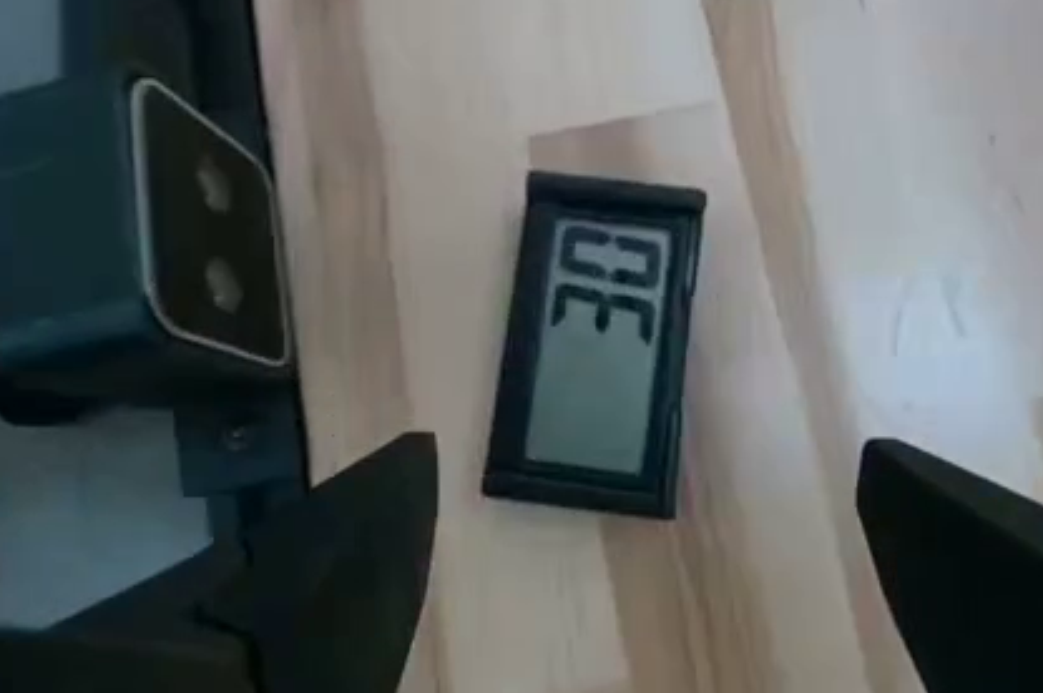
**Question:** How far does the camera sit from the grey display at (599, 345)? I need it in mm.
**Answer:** approximately 159 mm

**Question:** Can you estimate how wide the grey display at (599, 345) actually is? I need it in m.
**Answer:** approximately 0.035 m

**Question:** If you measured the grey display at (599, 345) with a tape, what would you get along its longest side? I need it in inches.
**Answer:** approximately 2.5 in

